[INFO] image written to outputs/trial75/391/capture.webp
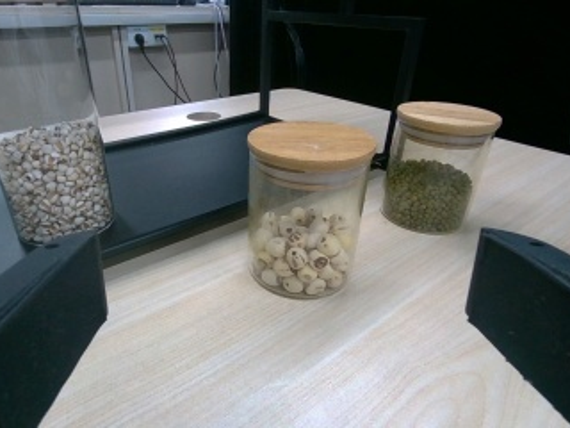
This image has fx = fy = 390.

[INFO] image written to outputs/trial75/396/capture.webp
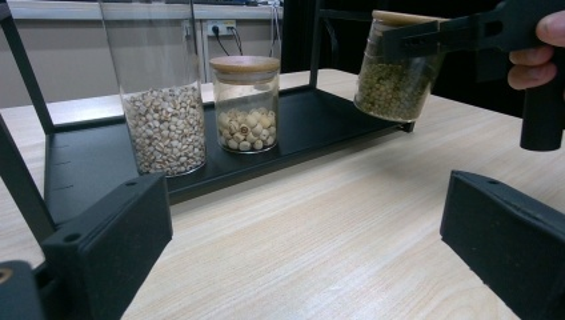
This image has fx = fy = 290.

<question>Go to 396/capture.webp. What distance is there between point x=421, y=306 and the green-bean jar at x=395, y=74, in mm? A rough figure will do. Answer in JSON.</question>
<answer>{"answer_mm": 185}</answer>
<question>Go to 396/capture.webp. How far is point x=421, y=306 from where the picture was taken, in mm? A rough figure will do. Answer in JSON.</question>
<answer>{"answer_mm": 163}</answer>
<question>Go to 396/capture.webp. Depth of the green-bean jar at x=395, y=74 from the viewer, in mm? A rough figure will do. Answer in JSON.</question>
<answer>{"answer_mm": 255}</answer>
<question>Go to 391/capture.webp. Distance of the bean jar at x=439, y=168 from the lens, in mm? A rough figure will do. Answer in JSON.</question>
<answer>{"answer_mm": 283}</answer>
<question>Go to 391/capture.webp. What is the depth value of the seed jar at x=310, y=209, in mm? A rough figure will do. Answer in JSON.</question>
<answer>{"answer_mm": 201}</answer>
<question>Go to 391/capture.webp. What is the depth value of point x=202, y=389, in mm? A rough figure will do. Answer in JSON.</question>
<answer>{"answer_mm": 168}</answer>
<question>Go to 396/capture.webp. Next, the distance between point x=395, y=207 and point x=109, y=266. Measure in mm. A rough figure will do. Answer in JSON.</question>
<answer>{"answer_mm": 229}</answer>
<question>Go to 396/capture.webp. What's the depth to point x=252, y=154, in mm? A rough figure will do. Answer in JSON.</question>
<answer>{"answer_mm": 311}</answer>
